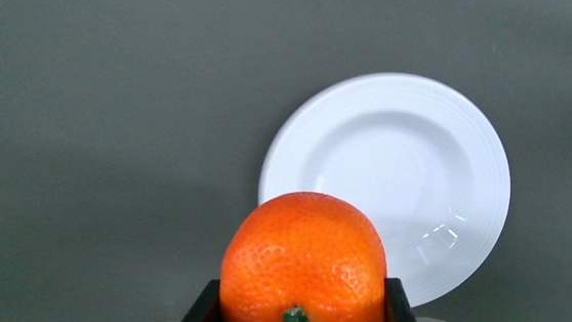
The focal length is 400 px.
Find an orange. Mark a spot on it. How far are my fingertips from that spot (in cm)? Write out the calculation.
Where the fingertips would meet: pixel (306, 314), depth ≈ 16.4 cm
Orange: pixel (302, 286), depth ≈ 13.6 cm
Forward = object depth - fingertip depth = 13.6 - 16.4 = -2.8 cm
Right of the fingertips ≈ 0.1 cm
Down from the fingertips ≈ -2.0 cm
Total distance = √(forward² + right² + down²) = √((-2.8)² + 0.1² + (-2.0)²) = 3.4 cm
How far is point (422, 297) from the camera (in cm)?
37.7
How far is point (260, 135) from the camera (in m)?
0.365
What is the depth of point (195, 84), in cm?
35.0
